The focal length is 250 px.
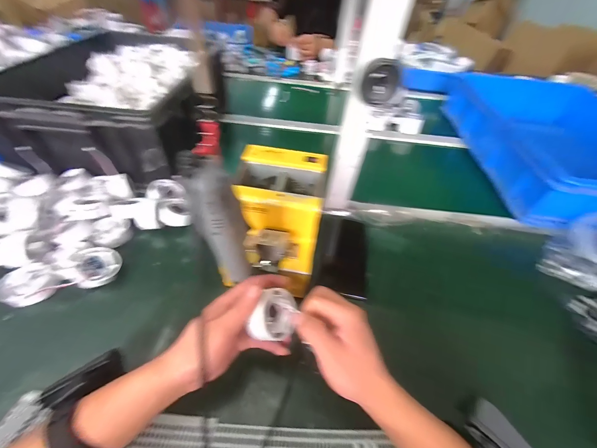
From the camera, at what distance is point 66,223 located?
42.9 centimetres

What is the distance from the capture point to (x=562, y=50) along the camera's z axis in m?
1.716

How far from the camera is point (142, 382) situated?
0.783ft

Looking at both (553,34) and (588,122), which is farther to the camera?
(553,34)

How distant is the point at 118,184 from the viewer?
0.478m

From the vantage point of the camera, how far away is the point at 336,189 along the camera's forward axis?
1.572 ft

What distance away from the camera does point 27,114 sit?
447mm

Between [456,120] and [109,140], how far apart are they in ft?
3.013

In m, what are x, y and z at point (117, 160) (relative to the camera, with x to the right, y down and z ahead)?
(-0.335, -0.117, 0.469)

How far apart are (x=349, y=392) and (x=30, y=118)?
0.669m

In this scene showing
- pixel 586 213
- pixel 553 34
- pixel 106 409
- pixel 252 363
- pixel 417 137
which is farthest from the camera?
pixel 553 34

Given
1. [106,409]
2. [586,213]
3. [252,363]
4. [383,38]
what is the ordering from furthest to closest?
[586,213]
[252,363]
[383,38]
[106,409]

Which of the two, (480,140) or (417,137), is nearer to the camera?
(480,140)

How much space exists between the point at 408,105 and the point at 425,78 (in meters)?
0.291

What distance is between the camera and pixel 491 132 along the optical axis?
0.666 m

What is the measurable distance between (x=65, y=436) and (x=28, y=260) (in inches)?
11.45

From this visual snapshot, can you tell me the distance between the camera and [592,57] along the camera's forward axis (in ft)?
5.431

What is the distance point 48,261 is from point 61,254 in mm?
19

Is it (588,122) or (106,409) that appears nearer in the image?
(106,409)

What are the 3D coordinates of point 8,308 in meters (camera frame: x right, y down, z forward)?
(-0.417, 0.122, 0.365)

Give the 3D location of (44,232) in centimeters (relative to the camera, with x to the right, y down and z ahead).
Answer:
(-41.5, 1.5, 41.5)

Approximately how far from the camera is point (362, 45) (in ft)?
1.051

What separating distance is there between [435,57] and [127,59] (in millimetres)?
1047
